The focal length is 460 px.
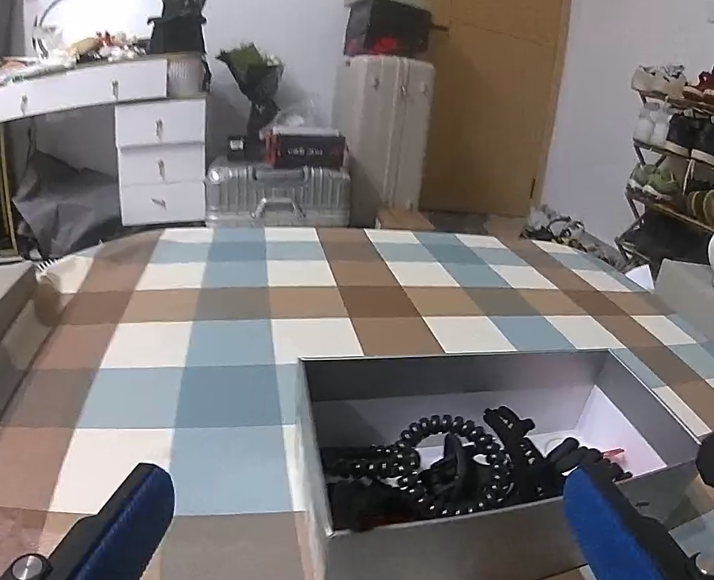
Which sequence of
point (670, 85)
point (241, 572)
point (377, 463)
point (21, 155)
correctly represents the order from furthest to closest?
point (21, 155)
point (670, 85)
point (377, 463)
point (241, 572)

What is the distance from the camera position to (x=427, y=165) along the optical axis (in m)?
2.23

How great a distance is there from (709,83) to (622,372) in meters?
1.57

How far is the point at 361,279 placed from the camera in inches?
17.90

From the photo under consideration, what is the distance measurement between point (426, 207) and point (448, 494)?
2.24 metres

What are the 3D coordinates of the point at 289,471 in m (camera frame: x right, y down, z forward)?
(-0.035, 0.093, 0.221)

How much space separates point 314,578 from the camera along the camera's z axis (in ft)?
0.54

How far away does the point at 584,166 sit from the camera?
2056 millimetres

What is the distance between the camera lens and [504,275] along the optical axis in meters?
0.51

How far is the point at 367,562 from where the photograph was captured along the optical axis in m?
0.13

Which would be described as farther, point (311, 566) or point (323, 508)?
point (311, 566)

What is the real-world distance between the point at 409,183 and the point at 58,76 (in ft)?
4.59

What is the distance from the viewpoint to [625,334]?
404 millimetres

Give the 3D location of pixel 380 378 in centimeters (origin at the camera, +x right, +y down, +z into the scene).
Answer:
(1.1, 4.2, 21.6)

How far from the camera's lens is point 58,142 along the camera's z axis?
172.5cm

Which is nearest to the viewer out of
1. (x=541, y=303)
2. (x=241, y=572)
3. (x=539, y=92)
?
(x=241, y=572)

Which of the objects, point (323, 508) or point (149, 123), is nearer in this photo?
point (323, 508)

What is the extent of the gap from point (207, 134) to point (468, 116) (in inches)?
50.72

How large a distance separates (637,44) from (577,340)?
2.00 metres

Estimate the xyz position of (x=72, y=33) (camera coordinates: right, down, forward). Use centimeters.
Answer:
(-121.6, -114.4, 147.0)

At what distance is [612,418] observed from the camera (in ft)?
0.78

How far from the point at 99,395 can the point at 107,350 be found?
0.05 metres

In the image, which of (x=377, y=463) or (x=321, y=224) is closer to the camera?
(x=377, y=463)
